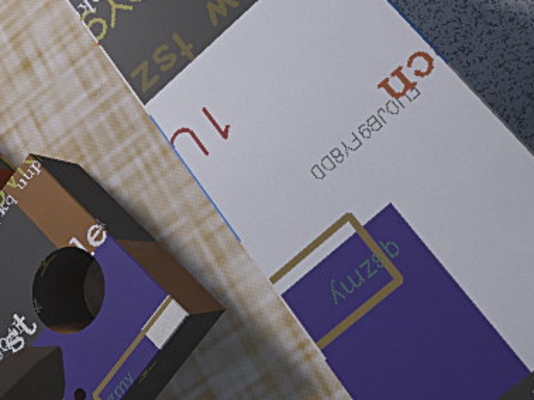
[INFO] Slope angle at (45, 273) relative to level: 90 degrees
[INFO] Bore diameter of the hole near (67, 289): 2.9 centimeters
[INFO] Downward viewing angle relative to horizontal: 68 degrees
